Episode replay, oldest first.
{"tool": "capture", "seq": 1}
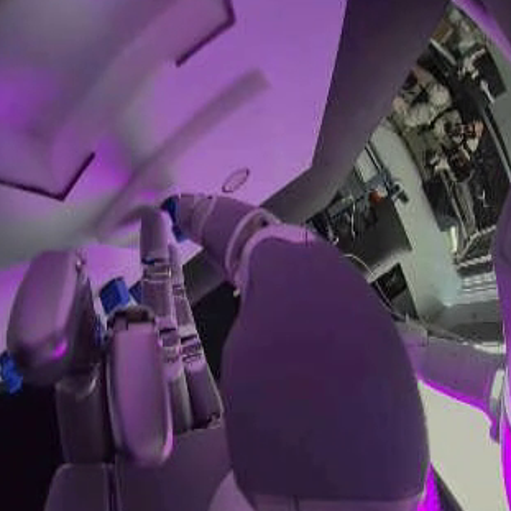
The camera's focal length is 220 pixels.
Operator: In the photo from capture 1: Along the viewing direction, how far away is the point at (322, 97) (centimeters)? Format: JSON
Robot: {"answer_cm": 13.6}
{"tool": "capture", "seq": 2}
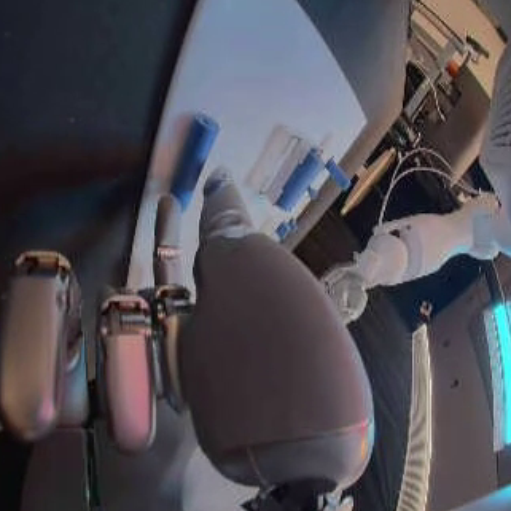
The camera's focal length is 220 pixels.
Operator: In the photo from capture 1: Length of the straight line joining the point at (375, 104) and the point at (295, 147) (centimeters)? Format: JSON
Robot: {"answer_cm": 11.1}
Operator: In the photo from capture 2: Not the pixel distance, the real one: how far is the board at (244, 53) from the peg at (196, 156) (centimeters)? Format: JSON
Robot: {"answer_cm": 5.6}
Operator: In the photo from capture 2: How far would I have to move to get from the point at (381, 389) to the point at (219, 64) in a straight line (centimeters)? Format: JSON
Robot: {"answer_cm": 227.9}
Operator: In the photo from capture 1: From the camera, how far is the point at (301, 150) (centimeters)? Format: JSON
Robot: {"answer_cm": 18.8}
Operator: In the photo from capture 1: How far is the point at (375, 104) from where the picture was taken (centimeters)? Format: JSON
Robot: {"answer_cm": 19.8}
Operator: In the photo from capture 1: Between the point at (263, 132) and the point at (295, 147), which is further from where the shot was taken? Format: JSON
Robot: {"answer": "point at (295, 147)"}
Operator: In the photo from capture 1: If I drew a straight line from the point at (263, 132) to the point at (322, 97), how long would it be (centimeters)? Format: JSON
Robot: {"answer_cm": 4.8}
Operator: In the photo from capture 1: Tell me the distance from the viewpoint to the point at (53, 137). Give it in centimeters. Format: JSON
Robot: {"answer_cm": 3.8}
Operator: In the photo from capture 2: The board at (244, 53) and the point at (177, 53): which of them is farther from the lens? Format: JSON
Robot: {"answer": "board at (244, 53)"}
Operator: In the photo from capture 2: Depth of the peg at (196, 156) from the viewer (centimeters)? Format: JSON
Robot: {"answer_cm": 11.3}
